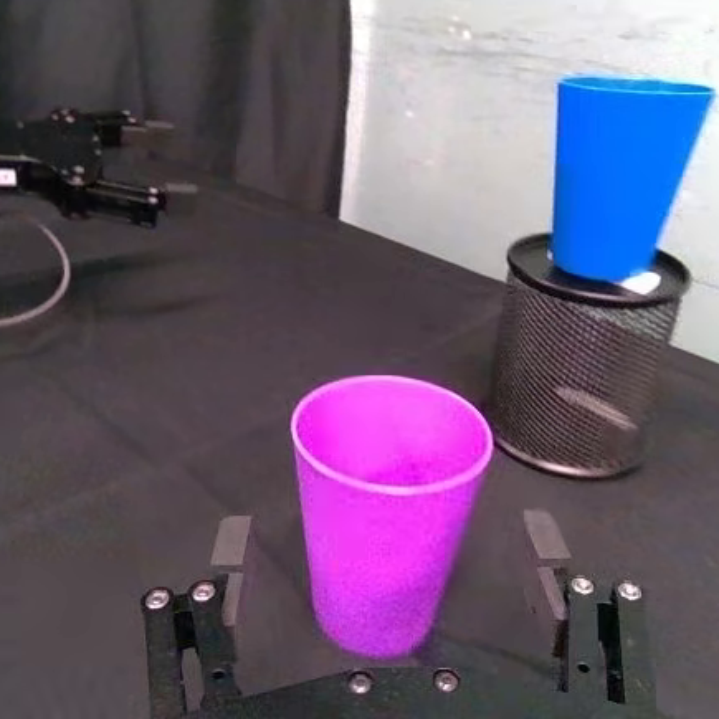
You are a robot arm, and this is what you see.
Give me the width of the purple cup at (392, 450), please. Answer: ~5.4 cm
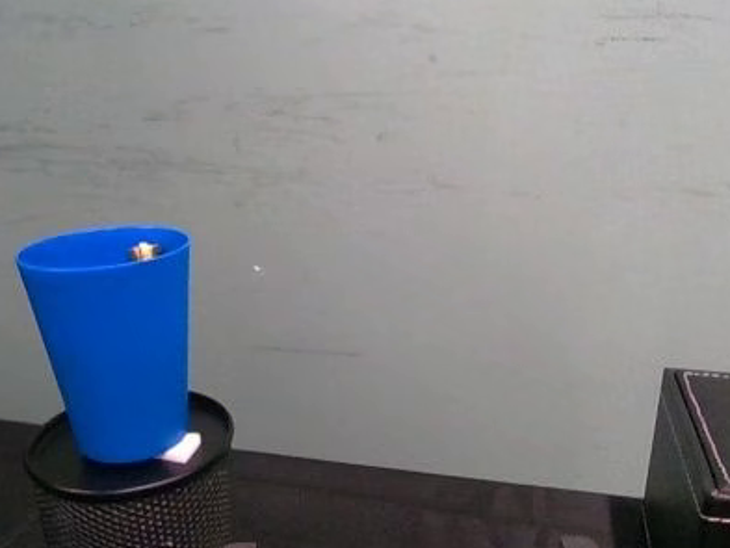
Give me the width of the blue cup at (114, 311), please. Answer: ~5.0 cm
